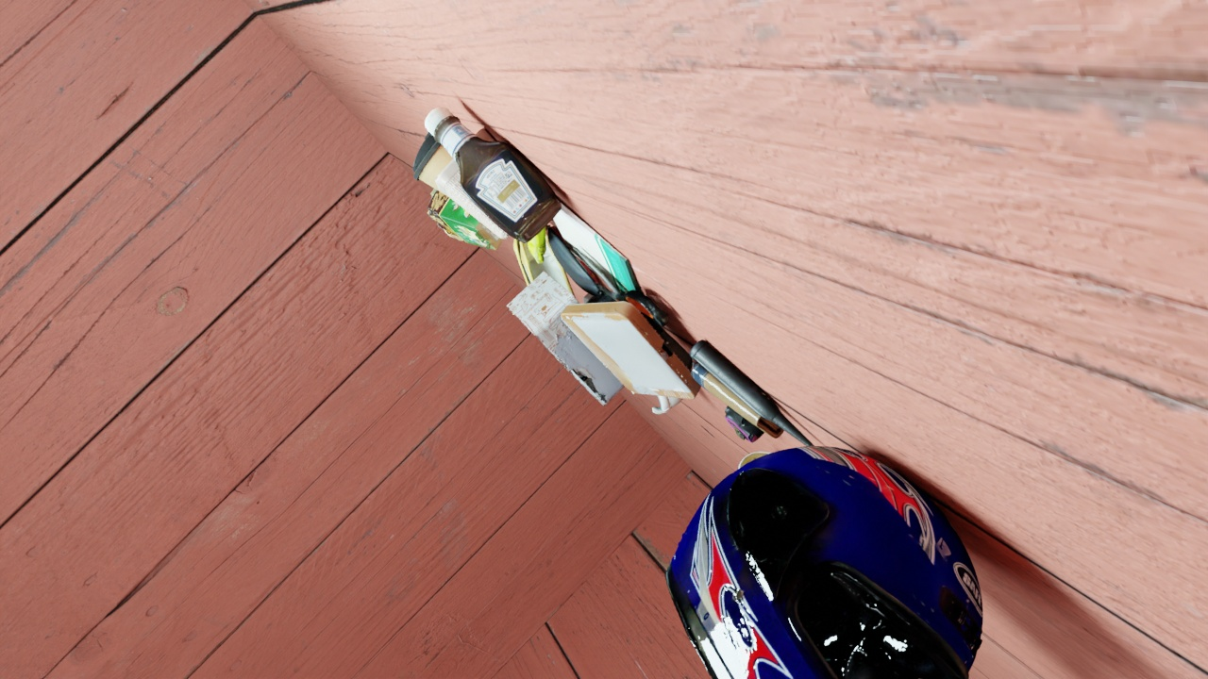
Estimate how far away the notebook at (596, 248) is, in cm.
113.8
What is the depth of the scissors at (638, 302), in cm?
114.4
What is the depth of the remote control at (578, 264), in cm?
120.1
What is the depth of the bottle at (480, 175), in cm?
102.8
